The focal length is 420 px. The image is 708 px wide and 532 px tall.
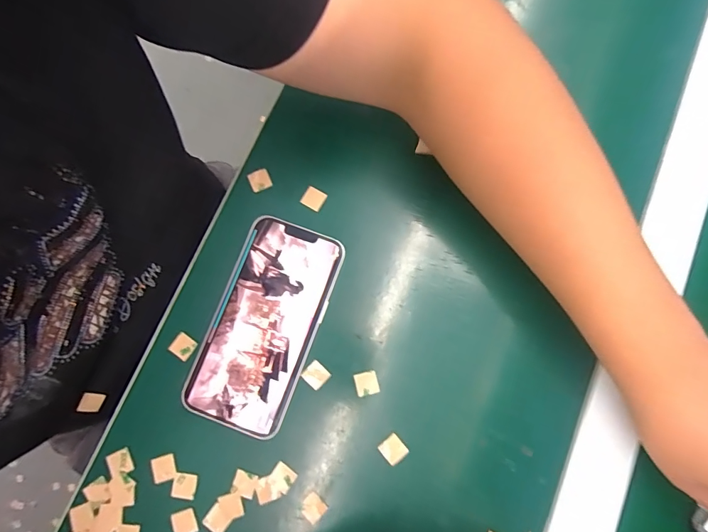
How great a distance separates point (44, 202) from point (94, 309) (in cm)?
11.1

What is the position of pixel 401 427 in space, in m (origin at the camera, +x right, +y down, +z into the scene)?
(0.033, 0.111, 0.288)

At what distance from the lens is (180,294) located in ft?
1.013

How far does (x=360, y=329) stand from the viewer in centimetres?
30.2

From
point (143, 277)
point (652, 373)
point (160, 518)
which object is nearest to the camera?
point (652, 373)

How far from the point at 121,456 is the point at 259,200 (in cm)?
20.4

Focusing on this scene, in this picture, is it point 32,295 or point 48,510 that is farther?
point 48,510

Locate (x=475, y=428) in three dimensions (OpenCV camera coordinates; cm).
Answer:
(8.4, 11.3, 29.0)

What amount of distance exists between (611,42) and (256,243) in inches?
14.51

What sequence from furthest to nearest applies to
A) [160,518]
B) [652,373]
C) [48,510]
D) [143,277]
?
1. [48,510]
2. [143,277]
3. [160,518]
4. [652,373]

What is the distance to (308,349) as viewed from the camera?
0.294 metres

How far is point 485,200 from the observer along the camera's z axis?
27.2cm

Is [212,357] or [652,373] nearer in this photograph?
[652,373]

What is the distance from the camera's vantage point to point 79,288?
0.932 ft

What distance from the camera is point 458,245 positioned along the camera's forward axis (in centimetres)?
31.1

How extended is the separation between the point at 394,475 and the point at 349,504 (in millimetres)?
35

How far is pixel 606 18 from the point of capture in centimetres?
38.4

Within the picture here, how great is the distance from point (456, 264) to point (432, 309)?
0.123 ft

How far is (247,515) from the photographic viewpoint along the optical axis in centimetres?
27.9

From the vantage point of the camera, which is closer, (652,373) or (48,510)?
(652,373)

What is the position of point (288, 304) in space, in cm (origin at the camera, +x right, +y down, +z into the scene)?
(-4.7, 2.7, 29.7)

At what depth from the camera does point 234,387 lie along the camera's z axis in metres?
0.287
